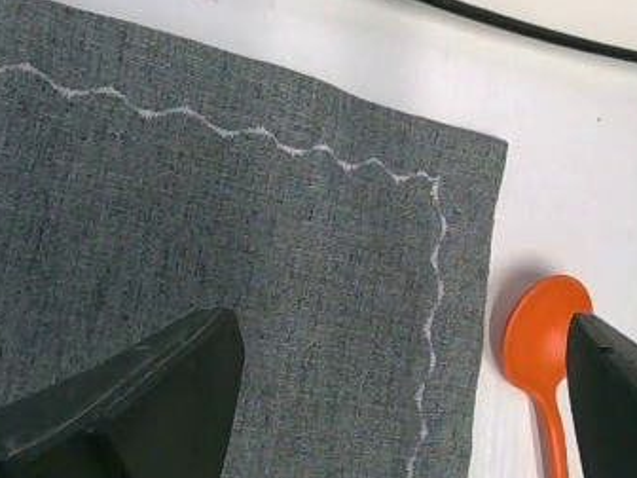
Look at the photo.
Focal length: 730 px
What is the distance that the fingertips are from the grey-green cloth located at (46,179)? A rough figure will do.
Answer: 0.11 metres
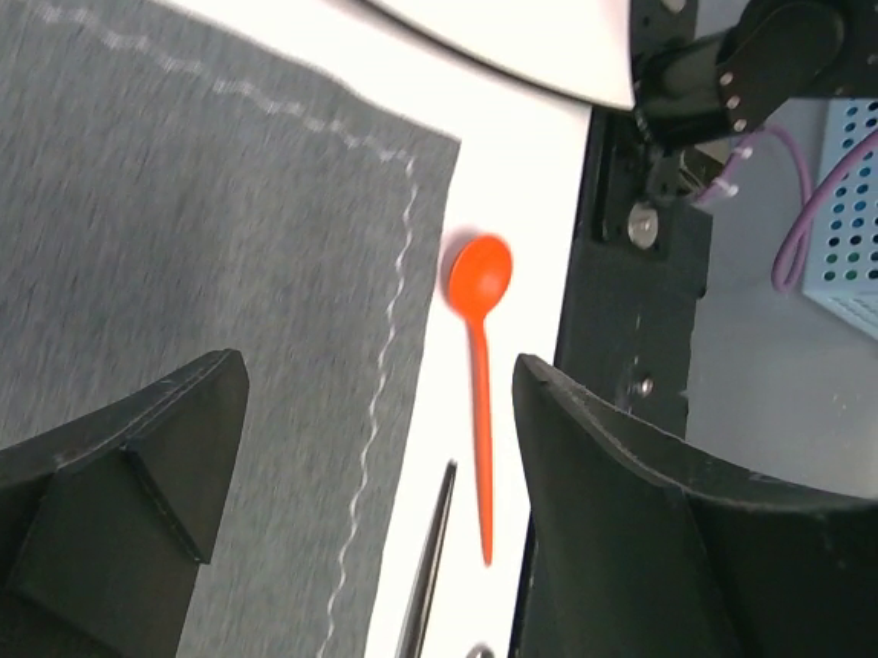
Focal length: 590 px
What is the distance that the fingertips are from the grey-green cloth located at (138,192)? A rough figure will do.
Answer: 0.13 metres
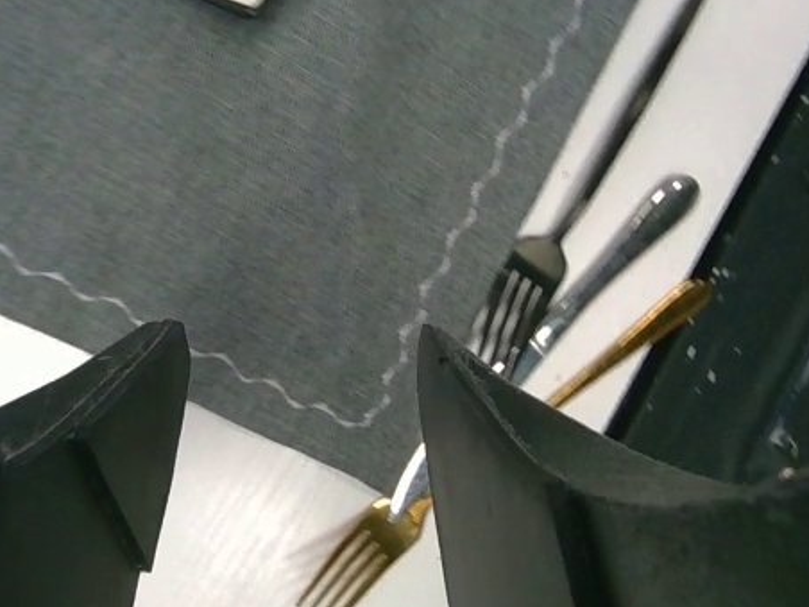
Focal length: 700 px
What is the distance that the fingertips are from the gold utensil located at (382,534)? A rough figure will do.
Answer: 0.16 metres
